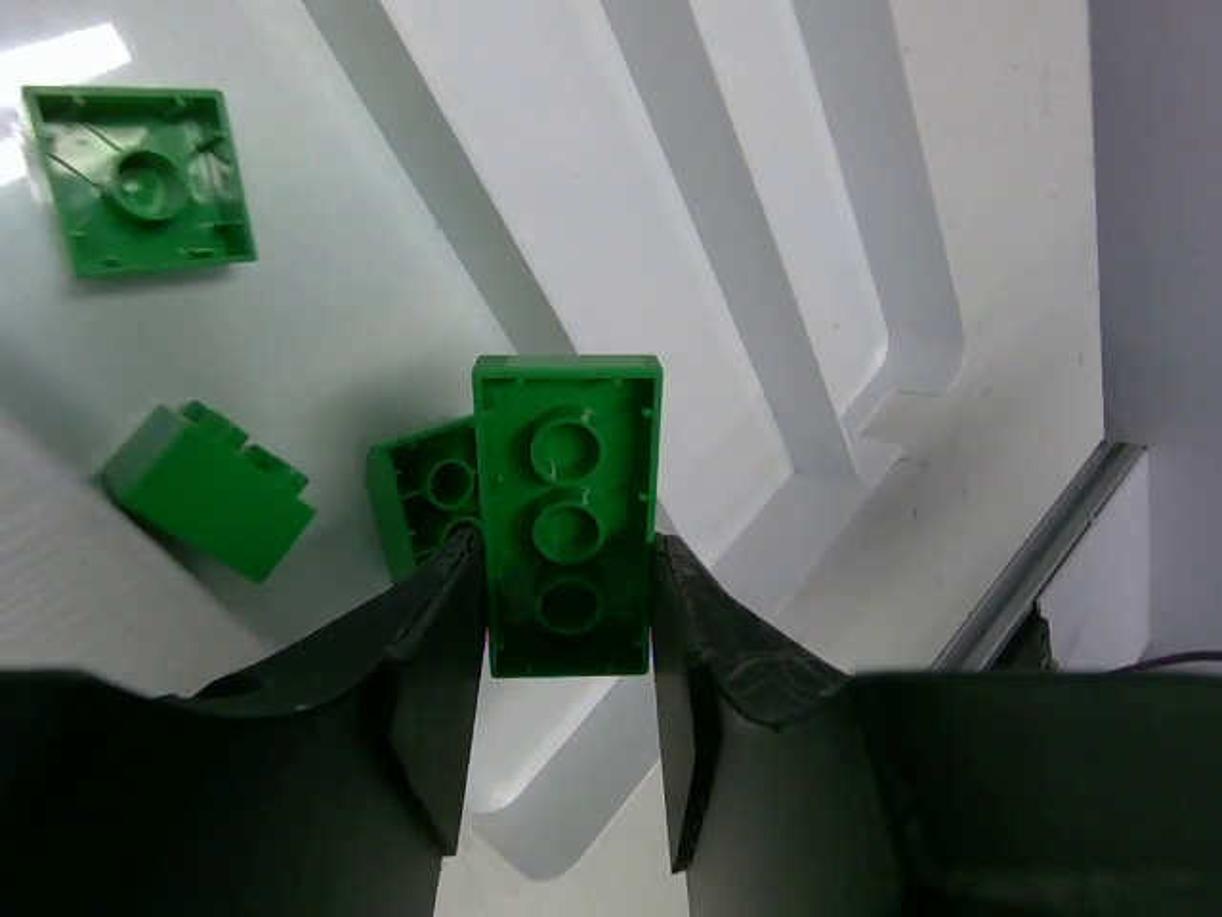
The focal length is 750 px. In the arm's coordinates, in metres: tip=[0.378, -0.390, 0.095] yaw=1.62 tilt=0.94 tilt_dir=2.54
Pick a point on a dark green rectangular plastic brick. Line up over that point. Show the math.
Dark green rectangular plastic brick: at (566, 459)
Spot straight below the gripper: (569, 550)
Error right in the picture ≈ -0.008 m
Error up in the picture ≈ 0.020 m
Picture right, in the arm's axes = (cos(yaw), sin(yaw)) = (cos(1.62), sin(1.62)) = (-0.049, 0.999)
Picture up, in the arm's axes = (-sin(yaw), cos(yaw)) = (-0.999, -0.049)
Move = error right * picture right + error up * picture up = -0.008 * (-0.049, 0.999) + 0.020 * (-0.999, -0.049) = (-0.020, -0.009) m
Target = tip + move = (0.378, -0.390) + (-0.020, -0.009) = (0.358, -0.399) m
Distance to move = sqrt((-0.020)^2 + (-0.009)^2) = 0.022 m
Already lined up (within 0.02 m)? 0.022 >= 0.02, so no
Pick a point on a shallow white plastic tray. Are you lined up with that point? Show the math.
Shallow white plastic tray: at (736, 268)
Spot straight below the gripper: (569, 550)
Error right in the picture ≈ 0.116 m
Error up in the picture ≈ 0.063 m
Picture right, in the arm's axes = (cos(yaw), sin(yaw)) = (cos(1.62), sin(1.62)) = (-0.049, 0.999)
Picture up, in the arm's axes = (-sin(yaw), cos(yaw)) = (-0.999, -0.049)
Move = error right * picture right + error up * picture up = 0.116 * (-0.049, 0.999) + 0.063 * (-0.999, -0.049) = (-0.069, 0.113) m
Target = tip + move = (0.378, -0.390) + (-0.069, 0.113) = (0.309, -0.277) m
Distance to move = sqrt((-0.069)^2 + 0.113^2) = 0.132 m
Lined up (within 0.02 m)? 0.132 >= 0.02, so no
